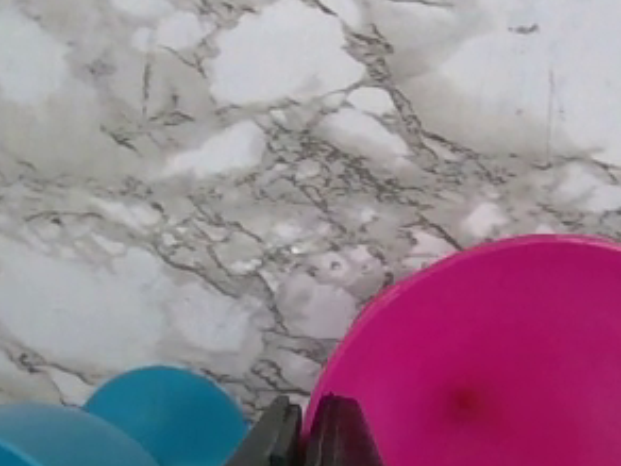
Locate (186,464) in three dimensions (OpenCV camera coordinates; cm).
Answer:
(-4.7, 8.8, 31.2)

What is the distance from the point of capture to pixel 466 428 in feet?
0.575

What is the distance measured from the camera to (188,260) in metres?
0.322

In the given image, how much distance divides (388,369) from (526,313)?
0.099 feet

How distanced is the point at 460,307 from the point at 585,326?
0.084 ft

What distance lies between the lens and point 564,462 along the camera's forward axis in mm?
169

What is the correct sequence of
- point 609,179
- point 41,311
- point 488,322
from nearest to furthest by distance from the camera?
1. point 488,322
2. point 609,179
3. point 41,311

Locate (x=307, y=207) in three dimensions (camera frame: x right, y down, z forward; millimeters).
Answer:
(-1, -9, 318)

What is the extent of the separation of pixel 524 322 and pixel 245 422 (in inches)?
6.79

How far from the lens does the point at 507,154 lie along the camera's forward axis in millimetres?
311

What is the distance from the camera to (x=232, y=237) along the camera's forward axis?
0.321 m

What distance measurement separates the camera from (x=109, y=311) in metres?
0.324

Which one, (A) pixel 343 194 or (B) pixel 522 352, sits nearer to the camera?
(B) pixel 522 352

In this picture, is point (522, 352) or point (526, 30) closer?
point (522, 352)

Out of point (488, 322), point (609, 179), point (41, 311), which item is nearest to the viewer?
point (488, 322)

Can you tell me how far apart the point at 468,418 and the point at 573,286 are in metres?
0.037

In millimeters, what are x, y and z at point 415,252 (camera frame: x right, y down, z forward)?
(40, 8, 312)

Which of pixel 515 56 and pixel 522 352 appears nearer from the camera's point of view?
pixel 522 352

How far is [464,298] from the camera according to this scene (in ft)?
0.538

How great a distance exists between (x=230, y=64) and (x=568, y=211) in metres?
0.138

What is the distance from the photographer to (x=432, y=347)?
17.0 cm

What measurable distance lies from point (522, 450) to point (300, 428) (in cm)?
6.6

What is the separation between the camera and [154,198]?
32.5 cm
